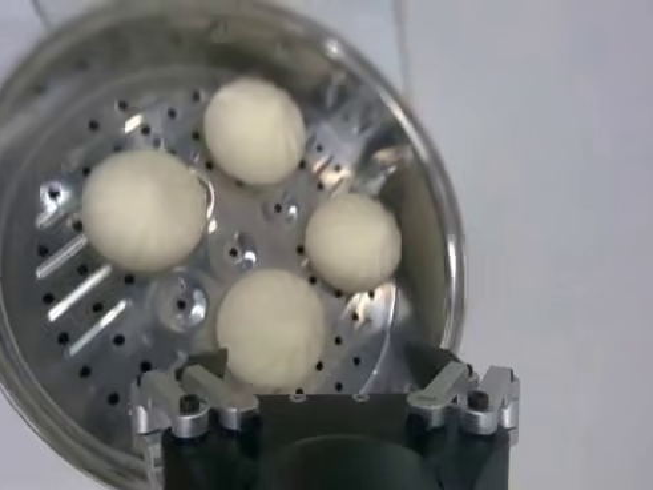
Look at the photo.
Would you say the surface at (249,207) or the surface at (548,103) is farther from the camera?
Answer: The surface at (548,103)
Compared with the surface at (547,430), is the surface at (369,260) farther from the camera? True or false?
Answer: False
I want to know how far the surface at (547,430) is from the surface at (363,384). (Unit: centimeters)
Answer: 21.0 centimeters
